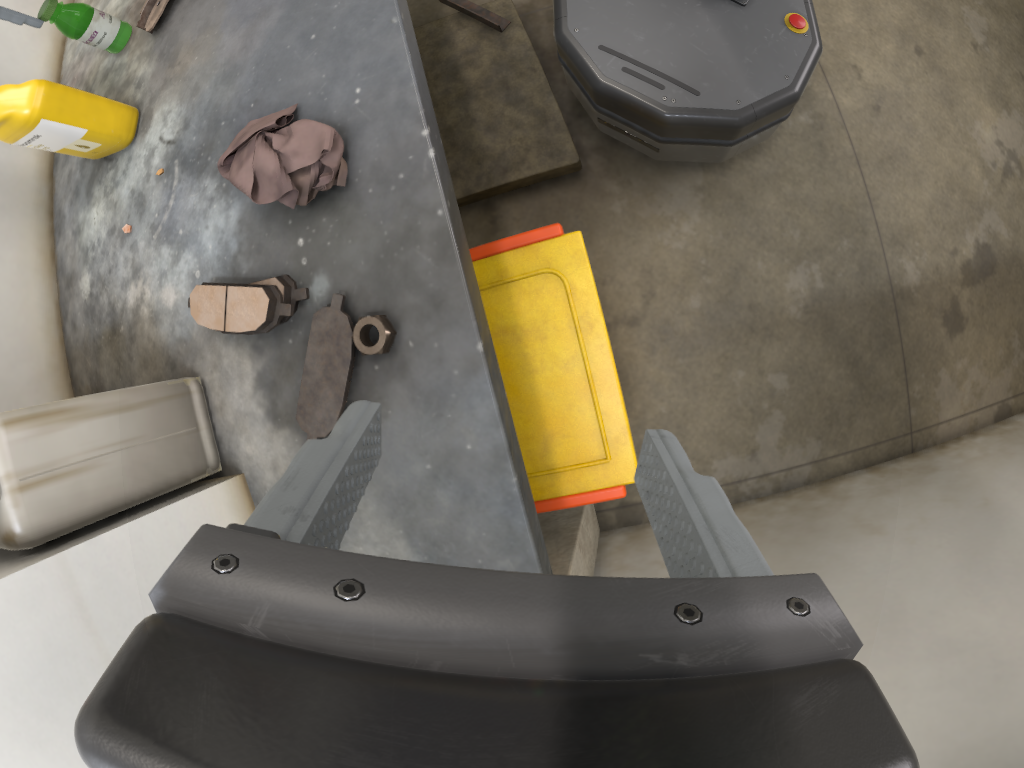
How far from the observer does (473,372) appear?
14.80 inches

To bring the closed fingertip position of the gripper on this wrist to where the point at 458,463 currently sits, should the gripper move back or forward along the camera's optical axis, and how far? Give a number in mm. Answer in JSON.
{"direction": "forward", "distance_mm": 226}

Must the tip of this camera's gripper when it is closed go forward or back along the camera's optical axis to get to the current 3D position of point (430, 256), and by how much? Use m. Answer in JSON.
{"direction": "forward", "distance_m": 0.209}

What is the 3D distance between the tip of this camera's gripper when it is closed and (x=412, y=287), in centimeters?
24.7

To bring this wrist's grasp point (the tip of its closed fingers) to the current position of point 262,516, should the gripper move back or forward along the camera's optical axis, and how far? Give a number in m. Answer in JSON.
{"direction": "back", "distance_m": 0.067}

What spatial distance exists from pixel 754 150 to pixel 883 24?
587mm

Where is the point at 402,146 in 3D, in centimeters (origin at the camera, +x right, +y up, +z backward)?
(-8.8, 19.0, -36.4)

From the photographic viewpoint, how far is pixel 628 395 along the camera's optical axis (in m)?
1.062

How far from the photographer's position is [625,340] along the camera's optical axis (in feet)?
3.437

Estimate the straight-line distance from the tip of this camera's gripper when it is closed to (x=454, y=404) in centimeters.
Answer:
22.4

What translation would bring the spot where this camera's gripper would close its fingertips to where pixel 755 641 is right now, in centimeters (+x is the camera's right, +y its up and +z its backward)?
(3.6, -1.9, 10.1)

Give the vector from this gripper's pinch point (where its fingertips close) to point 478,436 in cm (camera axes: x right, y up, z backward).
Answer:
(-2.6, -2.1, -21.9)

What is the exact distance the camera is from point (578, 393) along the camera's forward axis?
0.742 m

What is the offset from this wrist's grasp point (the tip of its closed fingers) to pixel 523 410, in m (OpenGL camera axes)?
(0.018, -0.021, -0.602)

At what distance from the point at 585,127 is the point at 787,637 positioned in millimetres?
1125

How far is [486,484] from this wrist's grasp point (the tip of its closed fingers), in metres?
0.231

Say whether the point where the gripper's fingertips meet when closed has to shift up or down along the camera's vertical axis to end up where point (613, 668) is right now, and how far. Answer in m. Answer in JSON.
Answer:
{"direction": "down", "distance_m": 0.018}

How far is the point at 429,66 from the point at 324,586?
1.213 metres

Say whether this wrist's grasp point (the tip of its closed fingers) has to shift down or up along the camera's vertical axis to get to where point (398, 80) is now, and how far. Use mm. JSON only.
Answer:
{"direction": "up", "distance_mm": 272}

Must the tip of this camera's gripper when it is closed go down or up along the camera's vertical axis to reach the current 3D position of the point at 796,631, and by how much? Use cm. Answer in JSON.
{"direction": "down", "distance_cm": 1.9}
